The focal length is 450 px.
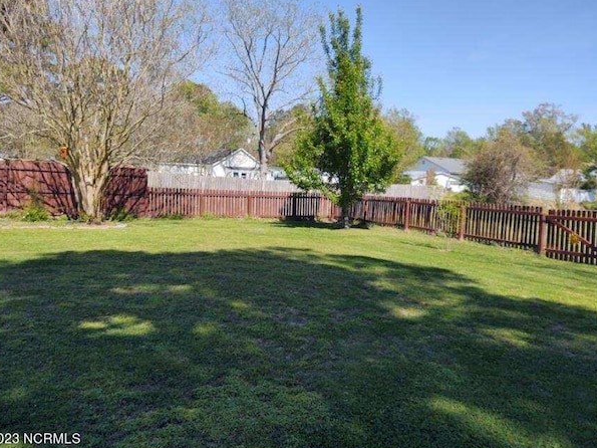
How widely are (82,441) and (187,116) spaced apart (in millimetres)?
27478

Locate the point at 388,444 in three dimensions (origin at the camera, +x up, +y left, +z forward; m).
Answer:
(-1.20, -0.49, 2.47)

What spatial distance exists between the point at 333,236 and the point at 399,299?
751 cm

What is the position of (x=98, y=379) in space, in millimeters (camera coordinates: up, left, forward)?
(-1041, 1342, 3045)

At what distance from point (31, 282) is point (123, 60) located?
966cm

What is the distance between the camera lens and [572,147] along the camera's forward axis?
50.9m

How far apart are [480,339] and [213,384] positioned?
8.45 feet

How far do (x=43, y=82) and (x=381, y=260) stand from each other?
10802 millimetres

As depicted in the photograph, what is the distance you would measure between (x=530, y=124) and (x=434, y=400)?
78764 millimetres

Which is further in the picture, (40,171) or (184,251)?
(40,171)

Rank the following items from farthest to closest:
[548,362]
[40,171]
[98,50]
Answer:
1. [40,171]
2. [98,50]
3. [548,362]

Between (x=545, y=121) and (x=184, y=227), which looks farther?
(x=545, y=121)

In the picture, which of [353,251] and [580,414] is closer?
[580,414]

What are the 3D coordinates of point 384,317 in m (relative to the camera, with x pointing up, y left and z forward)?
(-0.99, -0.91, 4.80)

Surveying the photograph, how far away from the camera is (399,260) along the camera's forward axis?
8.82 metres

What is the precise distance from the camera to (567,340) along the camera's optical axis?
14.4 feet

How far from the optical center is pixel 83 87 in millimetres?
13038

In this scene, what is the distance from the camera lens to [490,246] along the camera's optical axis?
40.1 feet

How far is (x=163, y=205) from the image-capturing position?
18.3 m

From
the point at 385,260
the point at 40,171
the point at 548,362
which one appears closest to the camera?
the point at 548,362

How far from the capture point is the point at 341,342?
4.00 meters

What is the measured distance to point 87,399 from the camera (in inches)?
109

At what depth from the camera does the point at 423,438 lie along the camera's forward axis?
2551 millimetres
